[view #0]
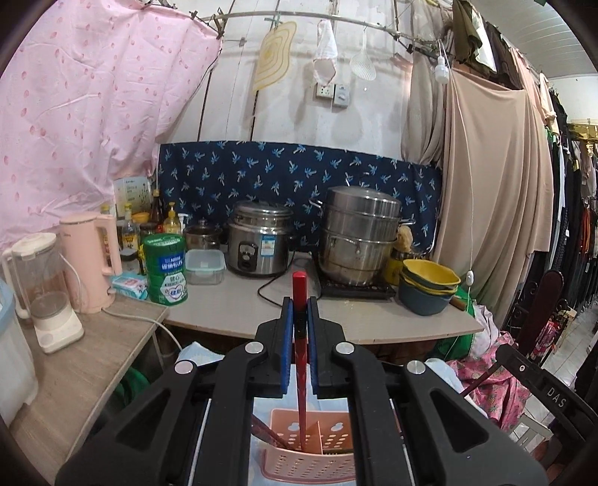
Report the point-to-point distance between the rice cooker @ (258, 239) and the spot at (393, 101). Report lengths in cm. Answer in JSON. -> {"answer_cm": 105.1}
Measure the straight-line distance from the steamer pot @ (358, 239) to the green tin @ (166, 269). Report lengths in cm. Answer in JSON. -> {"answer_cm": 57.3}
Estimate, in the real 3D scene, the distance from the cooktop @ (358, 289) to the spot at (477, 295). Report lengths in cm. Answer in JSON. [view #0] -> {"answer_cm": 93.8}
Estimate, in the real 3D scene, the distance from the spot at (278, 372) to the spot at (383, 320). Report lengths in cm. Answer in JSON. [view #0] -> {"answer_cm": 67.7}
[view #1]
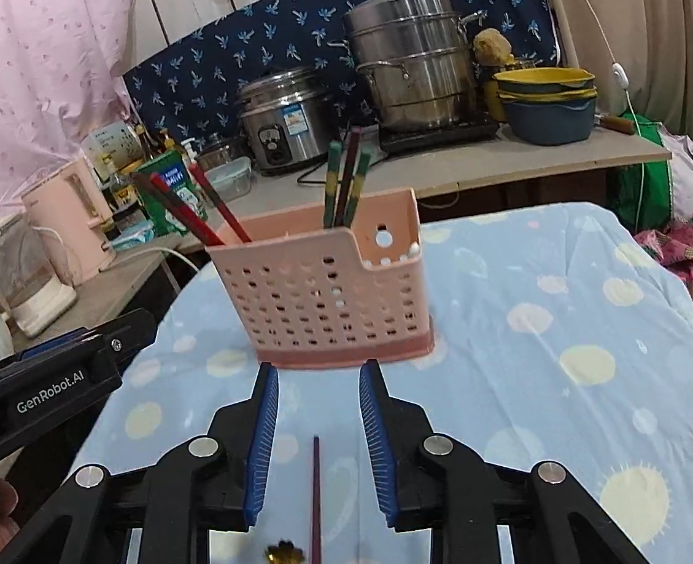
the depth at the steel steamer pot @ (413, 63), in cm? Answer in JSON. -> {"answer_cm": 69.7}
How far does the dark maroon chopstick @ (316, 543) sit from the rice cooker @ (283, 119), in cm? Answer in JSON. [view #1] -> {"answer_cm": 88.2}
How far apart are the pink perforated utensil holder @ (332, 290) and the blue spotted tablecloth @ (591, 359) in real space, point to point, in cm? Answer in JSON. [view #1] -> {"answer_cm": 24.3}
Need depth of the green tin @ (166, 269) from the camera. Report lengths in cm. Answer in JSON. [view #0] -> {"answer_cm": 53.5}
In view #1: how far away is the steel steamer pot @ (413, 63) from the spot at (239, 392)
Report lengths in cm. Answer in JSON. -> {"answer_cm": 70.6}
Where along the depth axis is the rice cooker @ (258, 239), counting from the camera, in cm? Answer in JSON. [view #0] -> {"answer_cm": 78.0}
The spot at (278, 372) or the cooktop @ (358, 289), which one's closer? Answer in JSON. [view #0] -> {"answer": "spot at (278, 372)"}
